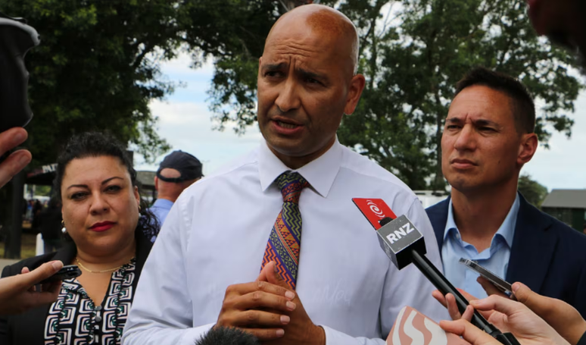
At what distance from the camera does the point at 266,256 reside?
6.36 ft

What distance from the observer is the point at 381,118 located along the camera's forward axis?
689 inches

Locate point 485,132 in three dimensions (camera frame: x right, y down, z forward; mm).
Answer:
(915, -191, 2871)

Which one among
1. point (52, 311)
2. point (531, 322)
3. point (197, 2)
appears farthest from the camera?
point (197, 2)

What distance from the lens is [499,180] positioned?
2.86 m

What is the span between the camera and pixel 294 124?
6.81 ft

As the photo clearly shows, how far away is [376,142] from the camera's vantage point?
17.2 m

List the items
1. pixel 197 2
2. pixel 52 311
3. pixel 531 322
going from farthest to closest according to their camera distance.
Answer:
1. pixel 197 2
2. pixel 52 311
3. pixel 531 322

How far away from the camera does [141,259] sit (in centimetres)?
309

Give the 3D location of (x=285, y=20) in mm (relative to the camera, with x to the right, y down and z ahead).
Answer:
(-25, -535, 2135)

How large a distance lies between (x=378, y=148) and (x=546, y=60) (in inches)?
222

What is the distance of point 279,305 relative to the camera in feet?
5.30

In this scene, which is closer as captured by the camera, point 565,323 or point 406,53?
point 565,323

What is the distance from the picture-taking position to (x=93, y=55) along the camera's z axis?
14188 millimetres

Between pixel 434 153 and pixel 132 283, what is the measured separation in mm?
15827

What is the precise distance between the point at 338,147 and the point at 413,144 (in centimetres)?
1547

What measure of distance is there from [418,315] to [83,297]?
1.91 meters

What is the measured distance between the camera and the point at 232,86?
16516 millimetres

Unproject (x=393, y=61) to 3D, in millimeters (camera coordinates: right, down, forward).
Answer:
(3027, -3335, 18234)

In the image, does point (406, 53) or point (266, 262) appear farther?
point (406, 53)

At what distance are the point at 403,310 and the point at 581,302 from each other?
1403mm

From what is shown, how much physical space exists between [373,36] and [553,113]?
589 cm

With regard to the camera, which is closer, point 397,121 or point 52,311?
point 52,311
